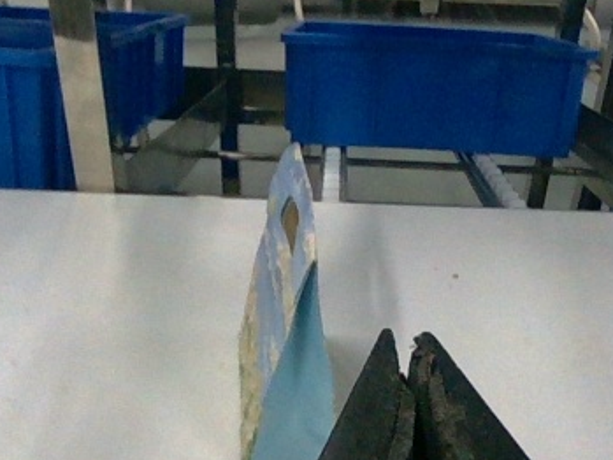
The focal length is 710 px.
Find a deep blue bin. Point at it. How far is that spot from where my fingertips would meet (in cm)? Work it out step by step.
Where the fingertips would meet: pixel (402, 347), depth ≈ 10.1 cm
Deep blue bin: pixel (366, 85), depth ≈ 104.7 cm
Forward = object depth - fingertip depth = 104.7 - 10.1 = 94.6 cm
Right of the fingertips ≈ 3.0 cm
Down from the fingertips ≈ -17.5 cm
Distance = sqrt(forward^2 + right^2 + down^2) = sqrt(94.6^2 + 3.0^2 + (-17.5)^2) = 96.3 cm
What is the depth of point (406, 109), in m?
1.06
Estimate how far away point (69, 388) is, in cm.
46.0
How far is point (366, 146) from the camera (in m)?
1.09
